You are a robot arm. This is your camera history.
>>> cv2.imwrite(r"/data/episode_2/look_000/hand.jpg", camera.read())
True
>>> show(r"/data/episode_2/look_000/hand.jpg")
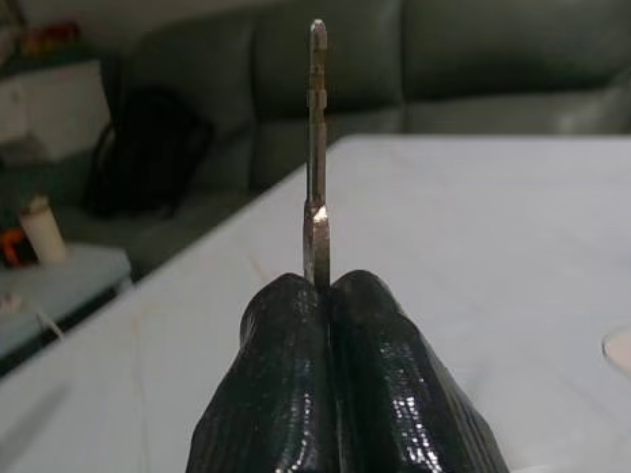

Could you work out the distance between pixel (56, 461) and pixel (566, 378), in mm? 281 millimetres
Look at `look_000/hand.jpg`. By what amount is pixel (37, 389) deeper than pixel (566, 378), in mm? 57 millimetres
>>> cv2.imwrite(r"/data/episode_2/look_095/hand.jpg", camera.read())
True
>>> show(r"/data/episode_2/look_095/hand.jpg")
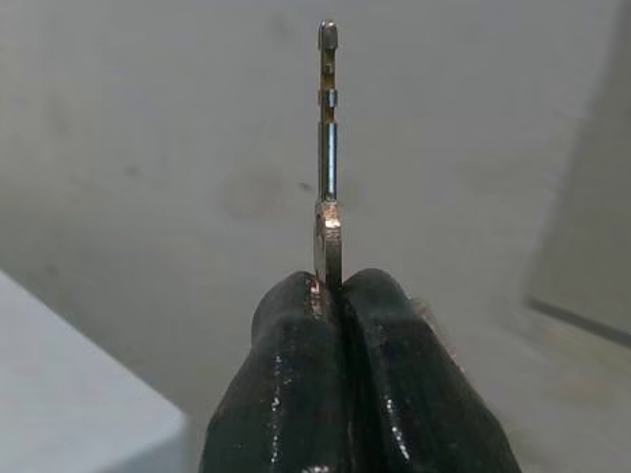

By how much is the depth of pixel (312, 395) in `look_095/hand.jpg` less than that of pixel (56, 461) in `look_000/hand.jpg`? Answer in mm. 230 millimetres
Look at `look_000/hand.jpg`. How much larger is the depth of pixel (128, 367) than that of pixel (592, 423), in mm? 94 millimetres
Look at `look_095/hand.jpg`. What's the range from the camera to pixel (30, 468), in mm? 296 millimetres
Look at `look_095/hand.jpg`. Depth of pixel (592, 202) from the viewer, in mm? 277 millimetres
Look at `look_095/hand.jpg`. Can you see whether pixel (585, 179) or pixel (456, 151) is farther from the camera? pixel (456, 151)
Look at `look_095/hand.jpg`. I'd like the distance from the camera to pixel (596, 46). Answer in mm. 268 millimetres
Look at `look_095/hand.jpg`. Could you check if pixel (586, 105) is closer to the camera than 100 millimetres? no
